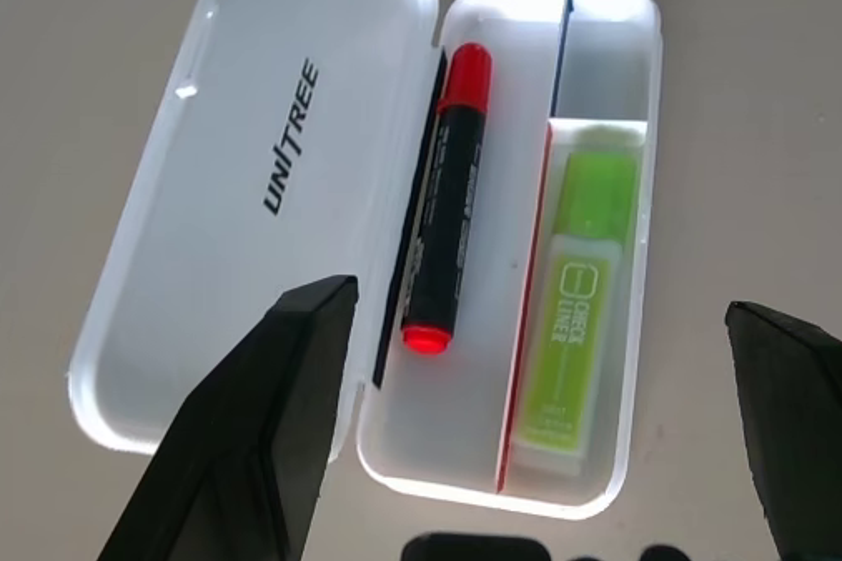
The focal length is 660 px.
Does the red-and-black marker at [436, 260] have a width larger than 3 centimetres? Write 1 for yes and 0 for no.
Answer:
0
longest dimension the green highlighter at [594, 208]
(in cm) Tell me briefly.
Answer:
Roughly 11.1 centimetres.
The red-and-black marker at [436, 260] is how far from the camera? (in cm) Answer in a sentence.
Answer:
The red-and-black marker at [436, 260] sits about 23.1 centimetres away.
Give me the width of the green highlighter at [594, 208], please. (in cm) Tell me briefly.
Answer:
Something like 2.3 centimetres.
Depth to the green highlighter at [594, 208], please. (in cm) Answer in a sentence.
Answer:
I'd say 22.8 centimetres.
